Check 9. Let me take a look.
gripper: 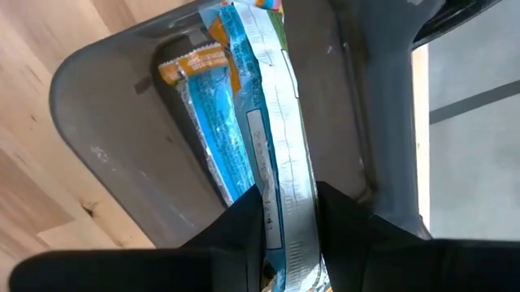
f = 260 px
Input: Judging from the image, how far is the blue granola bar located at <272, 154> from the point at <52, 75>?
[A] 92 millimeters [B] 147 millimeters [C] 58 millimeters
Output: B
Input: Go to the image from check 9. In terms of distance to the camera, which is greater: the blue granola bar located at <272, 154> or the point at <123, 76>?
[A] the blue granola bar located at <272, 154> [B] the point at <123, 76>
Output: B
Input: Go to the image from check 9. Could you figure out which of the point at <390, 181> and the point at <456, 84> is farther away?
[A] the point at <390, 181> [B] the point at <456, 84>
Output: B
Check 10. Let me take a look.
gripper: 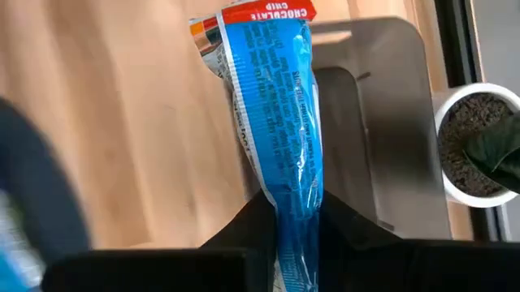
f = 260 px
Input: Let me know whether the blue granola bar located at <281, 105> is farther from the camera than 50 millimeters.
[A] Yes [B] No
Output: A
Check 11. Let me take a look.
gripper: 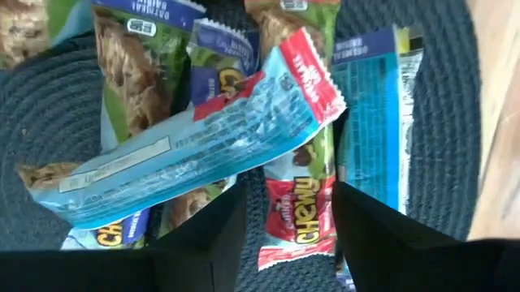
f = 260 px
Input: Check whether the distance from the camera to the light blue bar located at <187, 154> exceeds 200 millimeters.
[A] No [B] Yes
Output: A
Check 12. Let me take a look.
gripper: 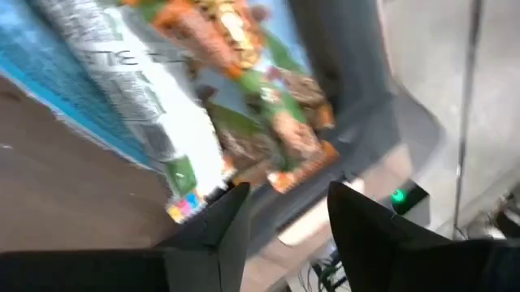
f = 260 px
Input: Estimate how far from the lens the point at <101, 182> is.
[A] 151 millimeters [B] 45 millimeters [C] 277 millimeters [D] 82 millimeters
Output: A
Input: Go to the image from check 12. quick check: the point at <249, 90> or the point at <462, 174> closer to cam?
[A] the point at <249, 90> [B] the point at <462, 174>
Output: A
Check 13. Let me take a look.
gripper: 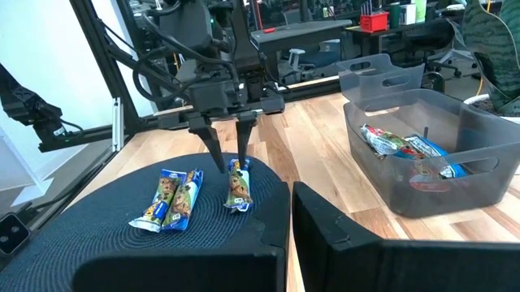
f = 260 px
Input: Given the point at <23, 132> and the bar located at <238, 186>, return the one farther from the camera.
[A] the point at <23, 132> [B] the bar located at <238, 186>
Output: A
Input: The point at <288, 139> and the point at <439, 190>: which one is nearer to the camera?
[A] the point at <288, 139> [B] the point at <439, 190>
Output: B
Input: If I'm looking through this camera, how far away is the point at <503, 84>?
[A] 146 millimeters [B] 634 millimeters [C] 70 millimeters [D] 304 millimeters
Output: D
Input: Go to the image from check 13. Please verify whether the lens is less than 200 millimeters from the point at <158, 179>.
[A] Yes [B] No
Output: B
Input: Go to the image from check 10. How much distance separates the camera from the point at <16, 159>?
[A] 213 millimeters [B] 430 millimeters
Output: A
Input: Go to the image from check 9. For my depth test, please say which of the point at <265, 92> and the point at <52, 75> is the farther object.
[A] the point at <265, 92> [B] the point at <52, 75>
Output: B
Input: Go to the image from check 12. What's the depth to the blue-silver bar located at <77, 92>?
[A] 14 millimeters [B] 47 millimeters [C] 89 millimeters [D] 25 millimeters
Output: C
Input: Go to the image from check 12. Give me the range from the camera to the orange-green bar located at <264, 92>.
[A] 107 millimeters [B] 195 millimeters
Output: A
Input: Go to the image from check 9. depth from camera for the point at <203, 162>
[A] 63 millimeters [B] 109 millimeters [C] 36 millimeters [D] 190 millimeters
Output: D
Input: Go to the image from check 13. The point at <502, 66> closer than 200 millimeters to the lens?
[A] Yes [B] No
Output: B
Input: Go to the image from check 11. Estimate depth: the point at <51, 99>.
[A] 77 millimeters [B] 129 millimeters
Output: B
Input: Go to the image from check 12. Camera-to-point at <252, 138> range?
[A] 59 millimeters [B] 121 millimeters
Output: B
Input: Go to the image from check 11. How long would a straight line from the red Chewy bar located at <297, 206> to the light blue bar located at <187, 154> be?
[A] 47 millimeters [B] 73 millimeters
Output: A
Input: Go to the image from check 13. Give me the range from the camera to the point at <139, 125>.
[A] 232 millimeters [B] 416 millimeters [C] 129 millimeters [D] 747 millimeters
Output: D
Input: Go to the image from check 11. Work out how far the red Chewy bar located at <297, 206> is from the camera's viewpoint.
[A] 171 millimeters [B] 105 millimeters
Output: B
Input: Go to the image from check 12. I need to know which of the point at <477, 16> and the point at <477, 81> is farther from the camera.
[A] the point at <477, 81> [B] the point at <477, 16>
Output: A
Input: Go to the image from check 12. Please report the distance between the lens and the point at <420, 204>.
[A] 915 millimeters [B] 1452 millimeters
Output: B
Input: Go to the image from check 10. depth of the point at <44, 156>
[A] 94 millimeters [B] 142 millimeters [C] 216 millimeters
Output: C
